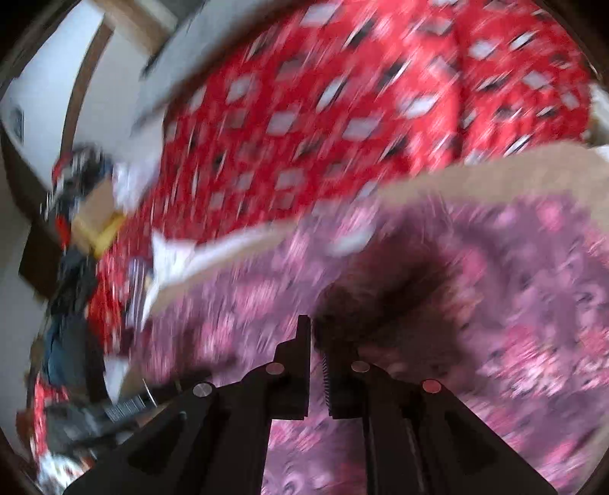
Operator: Let me know the depth of the spot at pixel x=285, y=118.
Robot: 10.9in
Operator: In terms of distance to the camera, which is greater: the spot at pixel x=365, y=173 or the spot at pixel x=178, y=297?
Robot: the spot at pixel x=178, y=297
Operator: Which object, the spot at pixel x=322, y=94 or the spot at pixel x=356, y=138, has more distance to the camera?
Robot: the spot at pixel x=356, y=138
Operator: Of the spot at pixel x=258, y=384 and the spot at pixel x=390, y=164, which sits deeper in the scene?
Robot: the spot at pixel x=390, y=164
Operator: Next, the distance between the spot at pixel x=258, y=384 and the spot at pixel x=322, y=94.
Robot: 12.0in
